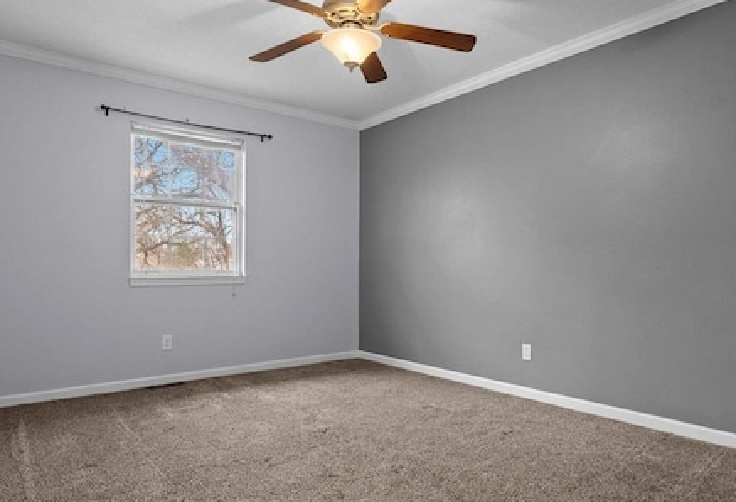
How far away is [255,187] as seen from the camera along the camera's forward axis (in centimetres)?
497

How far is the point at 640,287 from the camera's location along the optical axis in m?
3.25

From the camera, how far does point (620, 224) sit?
3367 millimetres

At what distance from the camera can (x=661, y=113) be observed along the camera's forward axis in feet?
10.4

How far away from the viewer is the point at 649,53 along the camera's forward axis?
128 inches

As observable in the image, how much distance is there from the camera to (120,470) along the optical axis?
2581 mm

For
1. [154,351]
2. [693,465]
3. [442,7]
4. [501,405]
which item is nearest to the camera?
[693,465]

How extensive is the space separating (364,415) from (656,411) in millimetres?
1827

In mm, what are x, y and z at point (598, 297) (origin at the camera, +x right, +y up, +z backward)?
(1561, -314, -3478)

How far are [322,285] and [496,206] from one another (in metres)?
2.04

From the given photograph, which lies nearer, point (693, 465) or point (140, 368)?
point (693, 465)

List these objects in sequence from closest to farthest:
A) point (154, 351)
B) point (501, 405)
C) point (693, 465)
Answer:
point (693, 465), point (501, 405), point (154, 351)

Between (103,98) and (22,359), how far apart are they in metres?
2.03

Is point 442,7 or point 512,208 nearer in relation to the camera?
point 442,7

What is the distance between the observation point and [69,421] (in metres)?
3.39

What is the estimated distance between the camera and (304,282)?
5.26 meters

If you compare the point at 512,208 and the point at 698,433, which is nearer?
the point at 698,433

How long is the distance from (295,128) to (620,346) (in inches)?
139

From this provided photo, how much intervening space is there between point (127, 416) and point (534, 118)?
3532mm

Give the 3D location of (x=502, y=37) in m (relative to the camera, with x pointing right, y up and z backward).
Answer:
(0.92, 1.45, -3.57)

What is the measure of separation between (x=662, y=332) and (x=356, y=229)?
3252 mm

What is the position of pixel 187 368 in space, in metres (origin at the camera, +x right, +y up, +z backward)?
(-1.53, -1.01, -4.57)

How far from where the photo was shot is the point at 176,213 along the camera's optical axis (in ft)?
15.1
